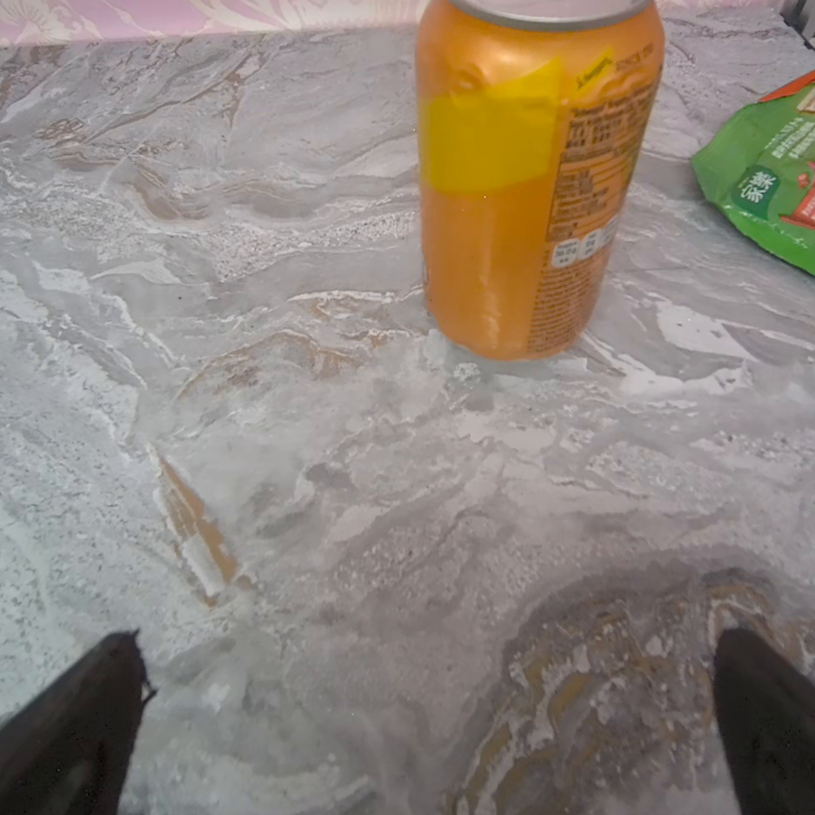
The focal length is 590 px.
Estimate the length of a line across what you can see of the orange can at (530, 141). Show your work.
Real size ≈ 5.9 cm
Edge pixels: (419, 114), (633, 167)
Size in pixels = sqrt((633 - 419)^2 + (167 - 114)^2) = 220 px
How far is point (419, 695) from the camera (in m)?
0.154
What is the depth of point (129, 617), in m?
0.167
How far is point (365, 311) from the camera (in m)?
0.233
